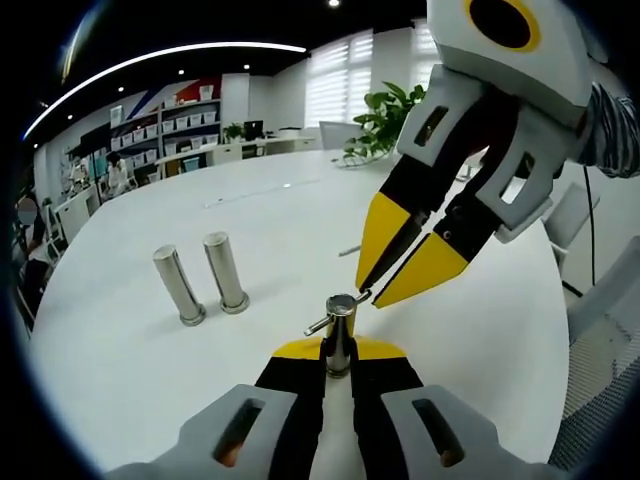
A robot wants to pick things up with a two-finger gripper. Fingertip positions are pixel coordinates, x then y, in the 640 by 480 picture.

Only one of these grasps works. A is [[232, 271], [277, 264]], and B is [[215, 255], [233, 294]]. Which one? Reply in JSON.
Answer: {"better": "B", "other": "finger_hits_object"}

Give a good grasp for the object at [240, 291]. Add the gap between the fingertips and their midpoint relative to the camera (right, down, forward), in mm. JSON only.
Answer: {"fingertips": [[200, 278], [249, 269]], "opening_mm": 41, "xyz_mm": [-83, 22, 144]}

